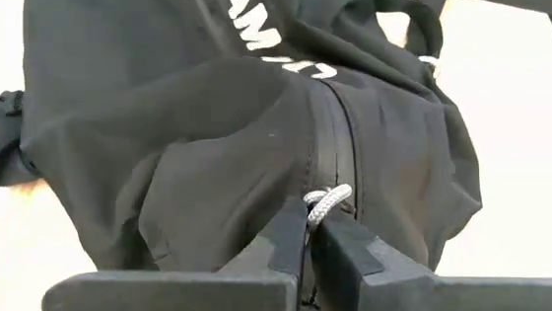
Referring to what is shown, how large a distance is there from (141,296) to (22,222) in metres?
0.353

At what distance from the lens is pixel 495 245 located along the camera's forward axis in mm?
266

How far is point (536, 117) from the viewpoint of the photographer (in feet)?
1.053

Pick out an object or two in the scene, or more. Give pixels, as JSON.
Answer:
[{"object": "white zipper cord", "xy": [326, 203]}]

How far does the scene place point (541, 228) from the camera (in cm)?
27.0

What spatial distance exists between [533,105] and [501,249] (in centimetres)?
16.6

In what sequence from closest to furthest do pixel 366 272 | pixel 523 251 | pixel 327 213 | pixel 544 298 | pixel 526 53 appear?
pixel 544 298 → pixel 366 272 → pixel 327 213 → pixel 523 251 → pixel 526 53

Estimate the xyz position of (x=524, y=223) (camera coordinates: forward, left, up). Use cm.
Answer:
(27.2, -21.6, -5.9)

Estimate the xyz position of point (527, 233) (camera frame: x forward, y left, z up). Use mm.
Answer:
(269, -216, -67)

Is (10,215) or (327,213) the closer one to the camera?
(327,213)

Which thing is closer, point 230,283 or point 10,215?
point 230,283

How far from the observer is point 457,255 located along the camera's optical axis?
26.6 cm

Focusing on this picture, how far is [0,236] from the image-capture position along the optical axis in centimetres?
29.6

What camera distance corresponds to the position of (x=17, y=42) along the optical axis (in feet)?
1.393

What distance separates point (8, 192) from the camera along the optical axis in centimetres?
31.4

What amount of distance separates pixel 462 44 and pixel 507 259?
0.244 meters

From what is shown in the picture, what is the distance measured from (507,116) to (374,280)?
1.151ft

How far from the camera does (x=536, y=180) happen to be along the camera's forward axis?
0.288 m
